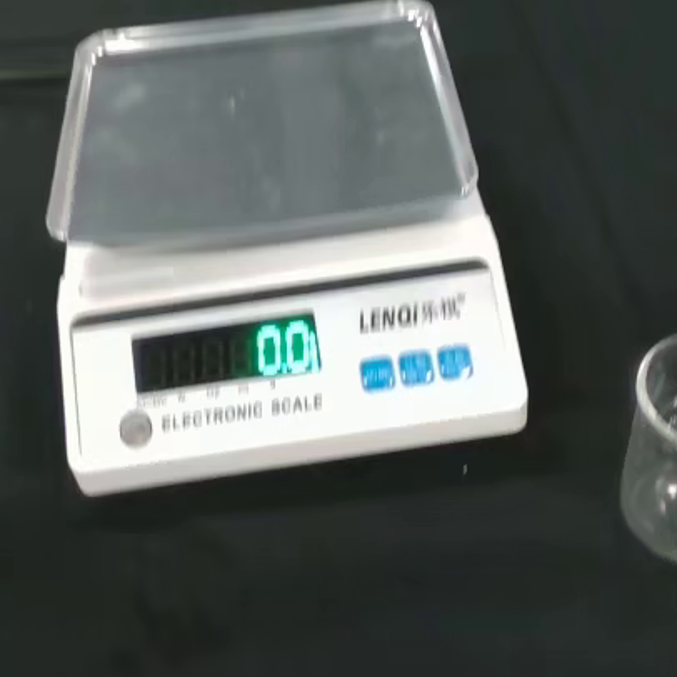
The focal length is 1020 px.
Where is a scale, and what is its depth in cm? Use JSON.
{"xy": [275, 245], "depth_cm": 44.0}
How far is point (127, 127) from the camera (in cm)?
48.1
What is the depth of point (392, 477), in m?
0.417
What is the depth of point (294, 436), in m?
0.411
